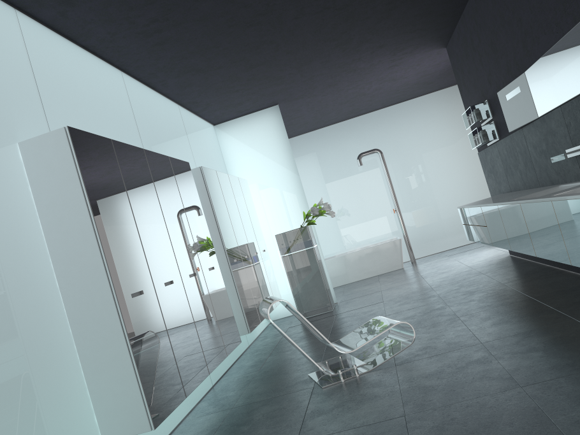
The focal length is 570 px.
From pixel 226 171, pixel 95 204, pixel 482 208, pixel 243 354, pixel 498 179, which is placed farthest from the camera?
pixel 226 171

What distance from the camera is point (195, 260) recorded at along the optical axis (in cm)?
587

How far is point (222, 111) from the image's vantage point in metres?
9.73

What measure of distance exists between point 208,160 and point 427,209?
6.49 m

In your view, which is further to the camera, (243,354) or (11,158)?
(243,354)

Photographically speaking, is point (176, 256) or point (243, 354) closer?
point (176, 256)

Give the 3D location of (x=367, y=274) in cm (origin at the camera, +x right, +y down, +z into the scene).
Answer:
(175, 128, 1275)

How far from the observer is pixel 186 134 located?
8.48 meters

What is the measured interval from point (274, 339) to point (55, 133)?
5185 mm

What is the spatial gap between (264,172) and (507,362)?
22.1 feet

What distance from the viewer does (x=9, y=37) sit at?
4.37 meters

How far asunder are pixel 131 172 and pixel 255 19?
8.09 feet

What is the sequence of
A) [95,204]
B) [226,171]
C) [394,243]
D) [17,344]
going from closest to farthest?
[17,344] → [95,204] → [226,171] → [394,243]

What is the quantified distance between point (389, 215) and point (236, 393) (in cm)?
880

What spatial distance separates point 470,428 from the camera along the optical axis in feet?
10.8

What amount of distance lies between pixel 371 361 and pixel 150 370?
7.10ft

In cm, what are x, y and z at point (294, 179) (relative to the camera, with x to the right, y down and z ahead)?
(9, -70, 1030)

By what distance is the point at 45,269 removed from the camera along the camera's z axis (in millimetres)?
3908

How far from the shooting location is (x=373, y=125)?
13893 mm

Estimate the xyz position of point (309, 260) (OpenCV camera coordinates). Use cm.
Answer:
(33, 72, 947)

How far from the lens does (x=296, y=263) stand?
9.50m

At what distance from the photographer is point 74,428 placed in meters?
3.69

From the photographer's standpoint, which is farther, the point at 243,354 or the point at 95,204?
the point at 243,354
